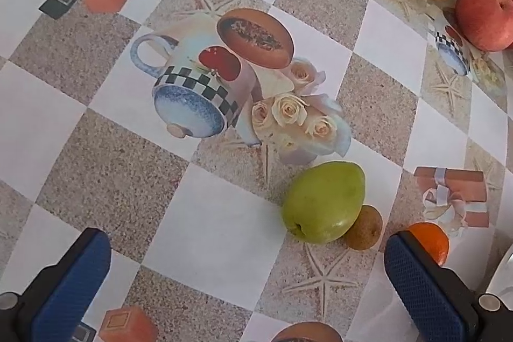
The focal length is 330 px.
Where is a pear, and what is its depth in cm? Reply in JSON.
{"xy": [324, 202], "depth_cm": 15.7}
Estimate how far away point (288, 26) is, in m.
0.219
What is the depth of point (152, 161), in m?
0.174
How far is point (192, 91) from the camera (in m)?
0.190
